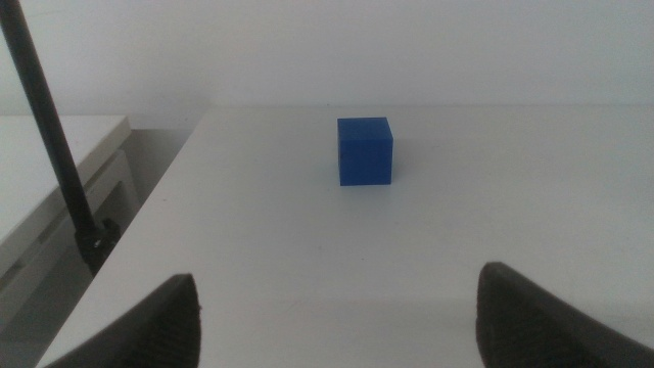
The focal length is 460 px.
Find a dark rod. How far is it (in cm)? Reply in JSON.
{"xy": [56, 153], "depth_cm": 43.6}
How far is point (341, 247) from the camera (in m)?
0.378
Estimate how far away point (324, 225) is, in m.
0.405
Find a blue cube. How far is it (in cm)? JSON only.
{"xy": [365, 150], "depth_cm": 43.1}
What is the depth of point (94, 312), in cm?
32.4
